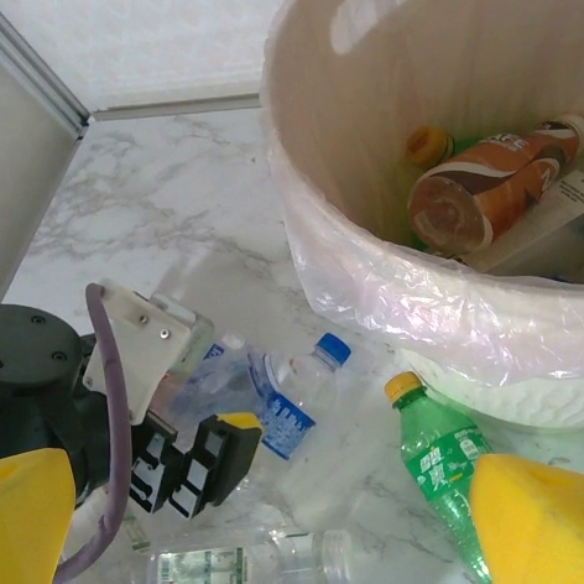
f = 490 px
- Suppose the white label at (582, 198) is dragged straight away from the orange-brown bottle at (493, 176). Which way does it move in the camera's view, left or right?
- right
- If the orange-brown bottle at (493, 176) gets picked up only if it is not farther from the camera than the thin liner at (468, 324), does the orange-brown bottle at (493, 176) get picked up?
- no
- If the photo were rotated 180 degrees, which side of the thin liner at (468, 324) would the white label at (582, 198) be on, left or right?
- left
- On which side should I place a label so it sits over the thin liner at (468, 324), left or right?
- right
